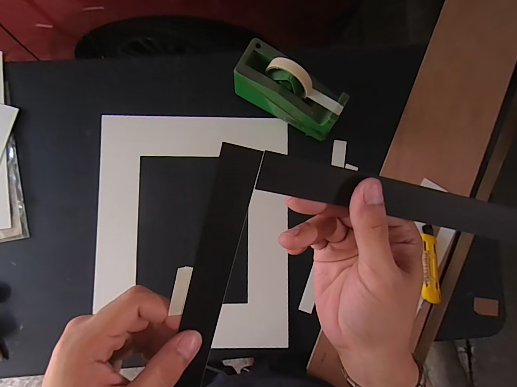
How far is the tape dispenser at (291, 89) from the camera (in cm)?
55.0
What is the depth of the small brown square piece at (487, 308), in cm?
58.8
